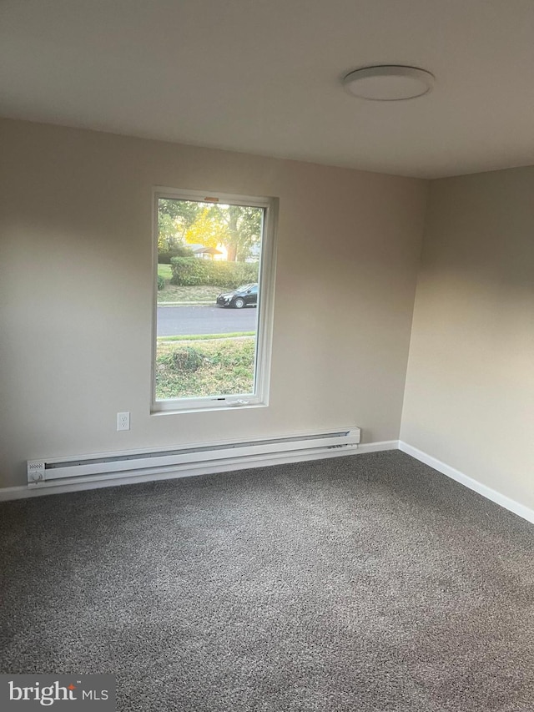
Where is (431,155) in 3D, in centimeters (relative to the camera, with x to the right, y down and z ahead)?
(95, -116, 295)

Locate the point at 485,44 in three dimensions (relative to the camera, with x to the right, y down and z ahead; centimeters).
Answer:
(60, -86, 141)

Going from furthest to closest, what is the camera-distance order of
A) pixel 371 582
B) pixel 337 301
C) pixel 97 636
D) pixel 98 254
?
pixel 337 301 > pixel 98 254 > pixel 371 582 > pixel 97 636

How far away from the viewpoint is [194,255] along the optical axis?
3373 millimetres

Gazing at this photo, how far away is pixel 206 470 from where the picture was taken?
11.6 ft

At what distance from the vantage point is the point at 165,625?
2.10 meters

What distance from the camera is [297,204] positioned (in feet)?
11.3

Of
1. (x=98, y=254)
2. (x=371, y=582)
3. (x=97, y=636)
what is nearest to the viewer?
(x=97, y=636)

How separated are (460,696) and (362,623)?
45 centimetres

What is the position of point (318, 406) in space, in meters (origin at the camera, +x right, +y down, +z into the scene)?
(0.38, 0.38, 3.83)

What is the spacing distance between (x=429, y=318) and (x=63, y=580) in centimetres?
297

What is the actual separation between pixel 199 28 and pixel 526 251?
2456 millimetres

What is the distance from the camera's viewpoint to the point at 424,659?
201cm

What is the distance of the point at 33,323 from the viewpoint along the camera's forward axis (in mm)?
2912

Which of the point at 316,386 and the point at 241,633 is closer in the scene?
the point at 241,633

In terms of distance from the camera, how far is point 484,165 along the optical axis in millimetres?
3154

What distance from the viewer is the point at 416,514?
3145 mm

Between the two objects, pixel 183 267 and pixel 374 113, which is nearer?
pixel 374 113

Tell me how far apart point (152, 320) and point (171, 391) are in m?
0.52

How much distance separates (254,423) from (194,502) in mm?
759

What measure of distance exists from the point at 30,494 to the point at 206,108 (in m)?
2.40

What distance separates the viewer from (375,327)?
3.91m
